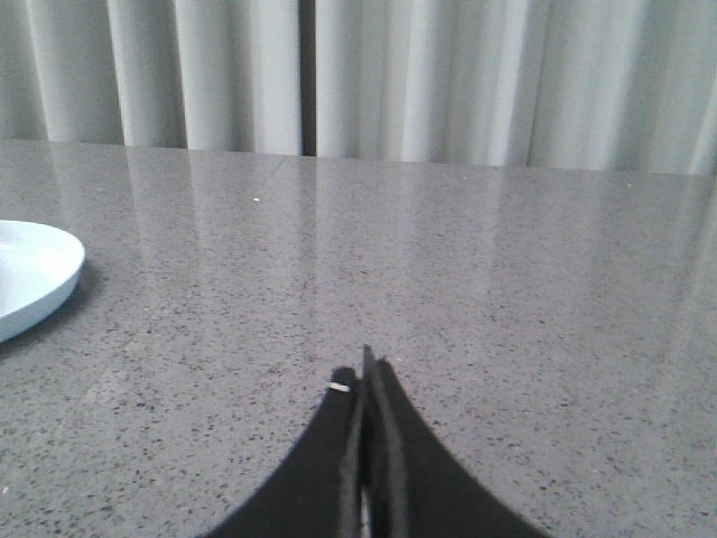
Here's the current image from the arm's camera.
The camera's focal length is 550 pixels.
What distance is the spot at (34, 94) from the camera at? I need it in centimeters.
75.1 cm.
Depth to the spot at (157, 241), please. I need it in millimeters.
441 mm.
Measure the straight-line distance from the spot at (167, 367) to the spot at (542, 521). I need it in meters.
0.188 m.
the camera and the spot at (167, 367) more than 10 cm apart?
Yes.
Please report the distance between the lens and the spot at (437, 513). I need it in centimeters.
6.5 cm.
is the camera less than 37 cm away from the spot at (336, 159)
No.
